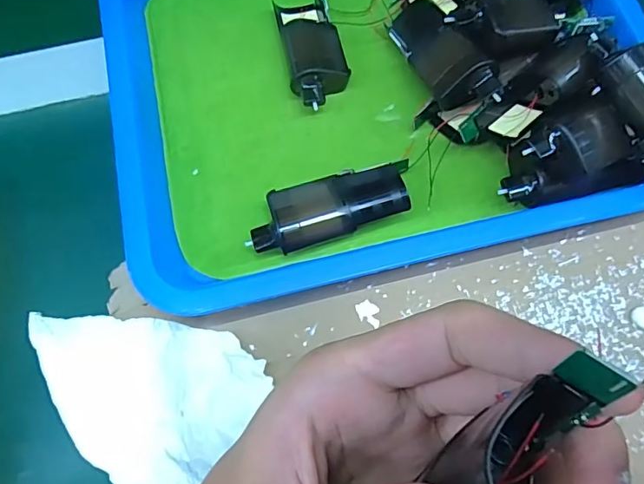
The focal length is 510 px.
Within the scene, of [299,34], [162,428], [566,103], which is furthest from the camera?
[299,34]

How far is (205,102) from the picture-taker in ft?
1.072

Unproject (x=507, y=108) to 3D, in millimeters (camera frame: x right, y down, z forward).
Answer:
(108, -78, 292)

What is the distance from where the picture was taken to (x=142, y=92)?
1.020 ft

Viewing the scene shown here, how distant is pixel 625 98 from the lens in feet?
0.862

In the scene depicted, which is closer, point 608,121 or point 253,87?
point 608,121

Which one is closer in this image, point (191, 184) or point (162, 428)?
point (162, 428)

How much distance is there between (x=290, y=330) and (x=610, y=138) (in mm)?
208

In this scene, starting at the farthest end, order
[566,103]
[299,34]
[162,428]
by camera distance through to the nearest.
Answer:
[299,34]
[566,103]
[162,428]

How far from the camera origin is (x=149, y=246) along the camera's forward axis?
26.9cm

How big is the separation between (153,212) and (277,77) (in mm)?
121

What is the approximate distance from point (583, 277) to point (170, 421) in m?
0.236

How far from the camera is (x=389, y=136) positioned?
316mm

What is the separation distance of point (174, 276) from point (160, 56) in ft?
0.521

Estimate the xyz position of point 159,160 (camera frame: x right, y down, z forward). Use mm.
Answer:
(-97, -49, 303)

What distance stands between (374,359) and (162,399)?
0.161m

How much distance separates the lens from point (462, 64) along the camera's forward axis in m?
0.296

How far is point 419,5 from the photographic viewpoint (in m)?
0.321

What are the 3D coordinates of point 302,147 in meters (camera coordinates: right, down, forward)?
(-0.012, -0.059, 0.315)

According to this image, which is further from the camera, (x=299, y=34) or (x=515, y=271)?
(x=299, y=34)

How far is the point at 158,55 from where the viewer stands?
13.33 inches

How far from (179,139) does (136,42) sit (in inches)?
2.80

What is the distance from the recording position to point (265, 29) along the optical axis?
0.340 meters
